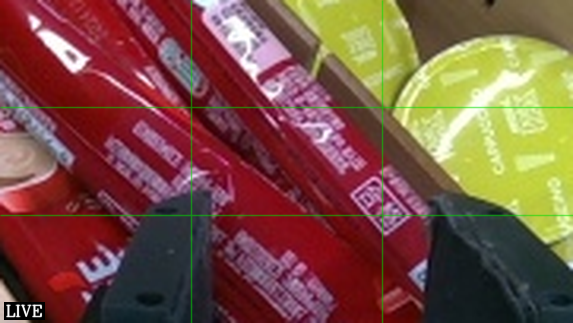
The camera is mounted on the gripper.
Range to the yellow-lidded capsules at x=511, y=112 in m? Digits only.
0.167
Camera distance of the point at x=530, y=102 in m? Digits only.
0.168
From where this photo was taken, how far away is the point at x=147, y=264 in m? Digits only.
0.077
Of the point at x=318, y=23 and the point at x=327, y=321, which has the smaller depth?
point at x=327, y=321
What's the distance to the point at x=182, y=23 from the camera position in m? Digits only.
0.132
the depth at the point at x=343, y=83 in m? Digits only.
0.130
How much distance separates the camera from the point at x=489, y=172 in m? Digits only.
0.162
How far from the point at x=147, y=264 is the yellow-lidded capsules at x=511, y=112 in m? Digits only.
0.116
